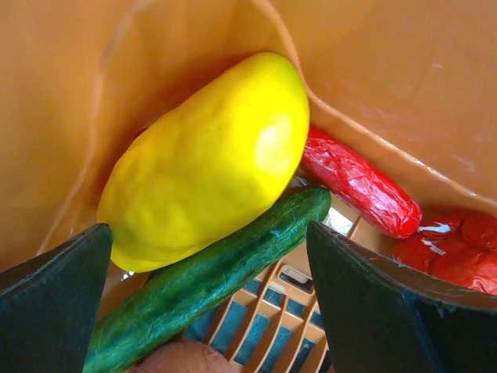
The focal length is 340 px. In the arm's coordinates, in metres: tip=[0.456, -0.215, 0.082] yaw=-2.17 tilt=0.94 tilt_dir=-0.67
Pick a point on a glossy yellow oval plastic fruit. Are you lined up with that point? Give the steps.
Glossy yellow oval plastic fruit: pixel (201, 175)
Spot straight below the gripper: (207, 230)
Offset right in the picture ≈ -0.004 m
Offset up in the picture ≈ 0.022 m
Picture right, in the arm's axes = (cos(yaw), sin(yaw)) = (cos(-2.17), sin(-2.17)) = (-0.564, -0.826)
Picture up, in the arm's axes = (-sin(yaw), cos(yaw)) = (0.826, -0.564)
Move = offset right · picture right + offset up · picture up = -0.004 · (-0.564, -0.826) + 0.022 · (0.826, -0.564) = (0.020, -0.009) m
New position = tip + move = (0.456, -0.215) + (0.020, -0.009) = (0.476, -0.224) m
Length of the move = √(0.020² + (-0.009)²) = 0.022 m
Lined up (within 0.02 m)? 0.022 ≥ 0.02, so no
